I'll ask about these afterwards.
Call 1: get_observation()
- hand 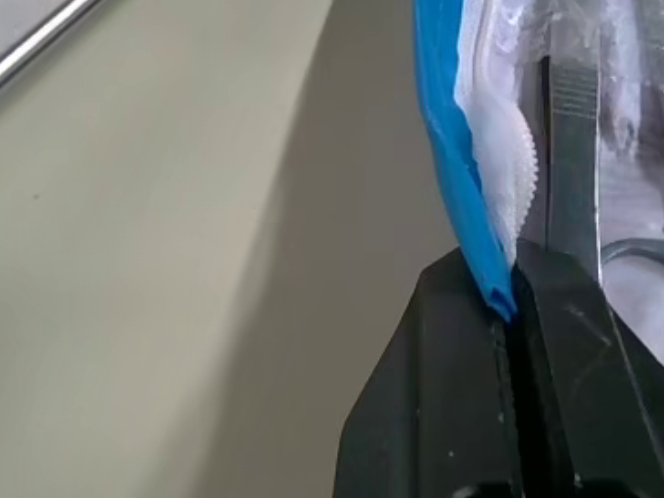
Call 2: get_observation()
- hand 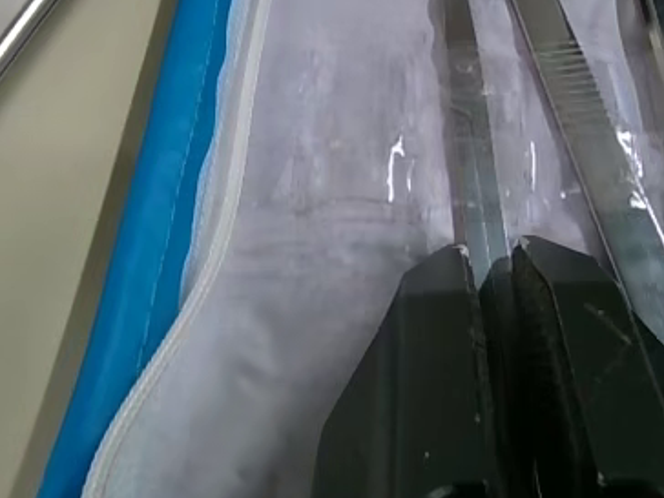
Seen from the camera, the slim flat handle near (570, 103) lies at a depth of 11.7 cm.
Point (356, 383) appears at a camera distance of 7.2 cm.
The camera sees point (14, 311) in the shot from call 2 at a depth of 11.0 cm.
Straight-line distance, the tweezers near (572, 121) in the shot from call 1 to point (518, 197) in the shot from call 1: 2.9 cm.
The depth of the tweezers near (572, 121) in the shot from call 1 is 11.5 cm.
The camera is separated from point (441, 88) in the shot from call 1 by 10.3 cm.
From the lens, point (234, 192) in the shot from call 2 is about 11.2 cm away.
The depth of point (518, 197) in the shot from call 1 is 9.5 cm.
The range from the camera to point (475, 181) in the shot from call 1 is 8.9 cm.
